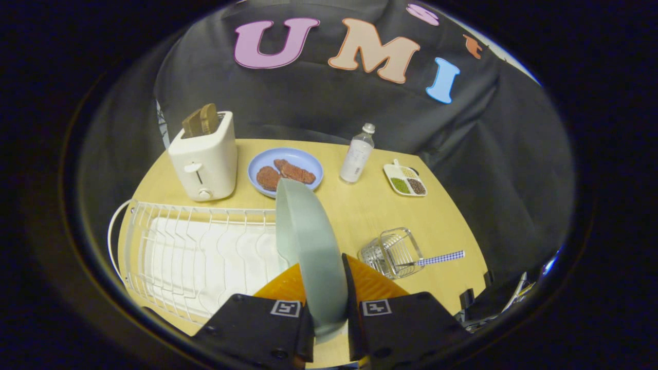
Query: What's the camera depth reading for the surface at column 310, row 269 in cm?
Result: 7.6 centimeters.
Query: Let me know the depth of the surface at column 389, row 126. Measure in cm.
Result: 72.6 centimeters.
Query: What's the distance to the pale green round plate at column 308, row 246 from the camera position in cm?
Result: 8.3 centimeters.
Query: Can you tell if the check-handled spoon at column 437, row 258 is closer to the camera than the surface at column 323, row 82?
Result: Yes.
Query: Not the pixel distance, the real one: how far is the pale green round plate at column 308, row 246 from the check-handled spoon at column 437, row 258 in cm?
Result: 24.5 centimeters.
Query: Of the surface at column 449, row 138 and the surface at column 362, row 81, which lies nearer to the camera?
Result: The surface at column 362, row 81.
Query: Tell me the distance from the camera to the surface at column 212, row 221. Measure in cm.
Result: 27.7 centimeters.
